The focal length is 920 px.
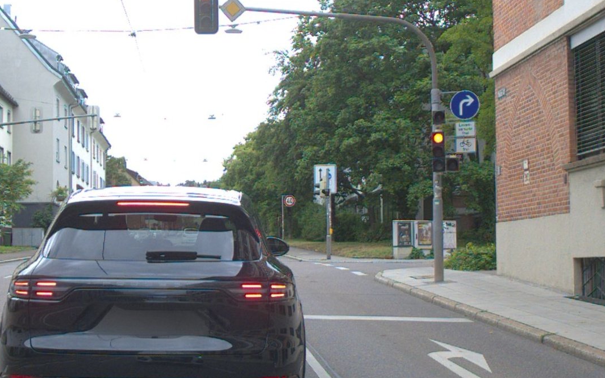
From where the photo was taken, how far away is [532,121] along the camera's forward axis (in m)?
18.6

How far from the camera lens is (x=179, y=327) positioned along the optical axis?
519 centimetres

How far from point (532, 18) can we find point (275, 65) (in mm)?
36858

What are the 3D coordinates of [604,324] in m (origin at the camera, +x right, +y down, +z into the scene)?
(3.89, 1.68, 12.27)

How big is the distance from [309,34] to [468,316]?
32.7 m

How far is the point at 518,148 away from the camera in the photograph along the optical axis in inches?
757

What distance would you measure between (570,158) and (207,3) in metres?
7.79

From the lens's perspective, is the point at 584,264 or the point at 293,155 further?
the point at 293,155

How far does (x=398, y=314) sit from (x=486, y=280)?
5.10 m

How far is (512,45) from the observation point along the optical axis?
63.9 feet

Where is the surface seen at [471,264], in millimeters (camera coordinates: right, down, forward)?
(4144, 1781, 22985)

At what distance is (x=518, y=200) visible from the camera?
63.1 feet

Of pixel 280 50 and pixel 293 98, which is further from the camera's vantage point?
pixel 280 50

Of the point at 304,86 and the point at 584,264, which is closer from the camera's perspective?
the point at 584,264

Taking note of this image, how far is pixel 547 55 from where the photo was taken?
1770 cm

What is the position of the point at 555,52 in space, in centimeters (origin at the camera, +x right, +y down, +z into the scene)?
(462, -239, 1733)

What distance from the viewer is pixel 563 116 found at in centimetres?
1704

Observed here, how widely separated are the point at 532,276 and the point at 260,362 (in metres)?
14.1

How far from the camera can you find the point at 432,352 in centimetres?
1052

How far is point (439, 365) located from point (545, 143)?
9193 mm

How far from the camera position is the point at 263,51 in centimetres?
5602

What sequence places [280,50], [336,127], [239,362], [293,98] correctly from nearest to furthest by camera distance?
1. [239,362]
2. [336,127]
3. [293,98]
4. [280,50]

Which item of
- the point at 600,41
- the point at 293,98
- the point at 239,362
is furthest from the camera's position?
the point at 293,98
